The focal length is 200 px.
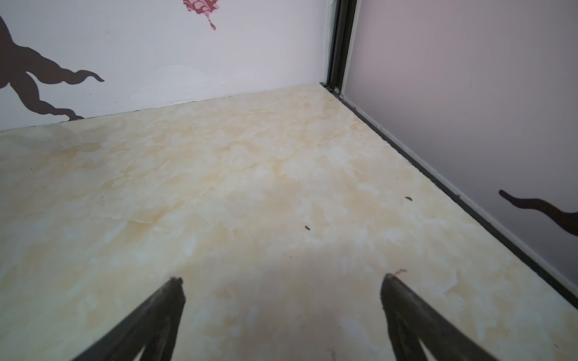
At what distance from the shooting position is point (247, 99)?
416 mm

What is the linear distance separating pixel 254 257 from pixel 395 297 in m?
0.120

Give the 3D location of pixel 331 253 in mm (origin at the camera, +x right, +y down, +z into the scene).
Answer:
(45, 67, 183)

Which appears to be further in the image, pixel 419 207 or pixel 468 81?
pixel 468 81

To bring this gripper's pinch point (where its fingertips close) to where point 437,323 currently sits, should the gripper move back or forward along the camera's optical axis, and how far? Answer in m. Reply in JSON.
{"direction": "back", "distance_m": 0.029}

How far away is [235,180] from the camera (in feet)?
0.814

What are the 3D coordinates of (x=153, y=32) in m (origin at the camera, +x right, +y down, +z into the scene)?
(-0.237, -0.243, 0.373)

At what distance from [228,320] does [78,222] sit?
195mm

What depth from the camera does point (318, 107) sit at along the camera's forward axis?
38.4 cm

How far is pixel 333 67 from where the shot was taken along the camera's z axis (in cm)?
48.0

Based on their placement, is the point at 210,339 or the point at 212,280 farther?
the point at 212,280

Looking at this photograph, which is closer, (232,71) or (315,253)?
(315,253)

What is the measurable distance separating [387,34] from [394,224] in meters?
0.320

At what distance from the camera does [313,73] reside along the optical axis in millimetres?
502

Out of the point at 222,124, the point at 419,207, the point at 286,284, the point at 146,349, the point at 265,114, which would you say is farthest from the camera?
the point at 265,114

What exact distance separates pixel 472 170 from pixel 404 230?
0.159m

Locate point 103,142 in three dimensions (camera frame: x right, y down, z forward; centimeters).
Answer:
(-27.9, -4.6, 31.7)

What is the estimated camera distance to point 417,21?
298mm

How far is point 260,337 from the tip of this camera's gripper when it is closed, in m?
0.074

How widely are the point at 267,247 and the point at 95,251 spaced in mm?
162

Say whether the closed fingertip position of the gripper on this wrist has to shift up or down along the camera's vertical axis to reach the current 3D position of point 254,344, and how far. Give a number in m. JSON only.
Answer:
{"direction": "down", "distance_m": 0.059}

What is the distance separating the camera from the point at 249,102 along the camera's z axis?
1.324ft

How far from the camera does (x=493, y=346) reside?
137mm

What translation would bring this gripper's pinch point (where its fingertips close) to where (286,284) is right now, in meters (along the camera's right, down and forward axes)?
(0.003, 0.034, 0.070)

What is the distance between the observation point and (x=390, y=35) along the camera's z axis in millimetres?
348

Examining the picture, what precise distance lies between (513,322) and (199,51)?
0.539 meters

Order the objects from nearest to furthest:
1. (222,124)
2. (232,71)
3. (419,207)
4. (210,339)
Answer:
(210,339) → (419,207) → (222,124) → (232,71)
